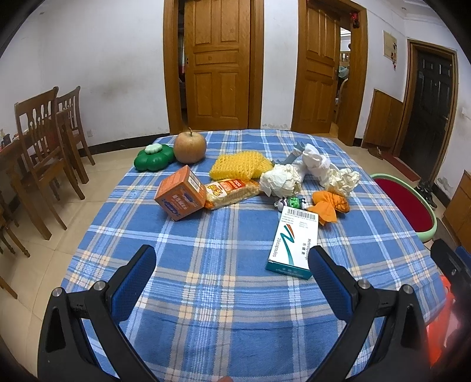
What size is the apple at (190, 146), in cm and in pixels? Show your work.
Real span ≈ 7.1 cm
Edge pixels: (181, 163), (198, 132)
Span in pixels = sqrt((198 - 181)^2 + (163 - 132)^2) = 35 px
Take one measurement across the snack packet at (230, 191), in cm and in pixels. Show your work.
Real span ≈ 3.9 cm
Edge pixels: (227, 178), (233, 203)
Span in pixels = sqrt((233 - 227)^2 + (203 - 178)^2) = 26 px
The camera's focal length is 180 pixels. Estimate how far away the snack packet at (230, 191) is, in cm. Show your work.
Depth = focal length * real span / span in pixels = 180 * 3.9 / 26 = 27.0 cm
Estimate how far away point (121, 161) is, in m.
1.61
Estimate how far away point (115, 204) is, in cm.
25.2
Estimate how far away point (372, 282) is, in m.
0.15
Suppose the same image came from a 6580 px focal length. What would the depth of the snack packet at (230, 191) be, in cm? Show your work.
Depth = focal length * real span / span in pixels = 6580 * 3.9 / 26 = 987.0 cm
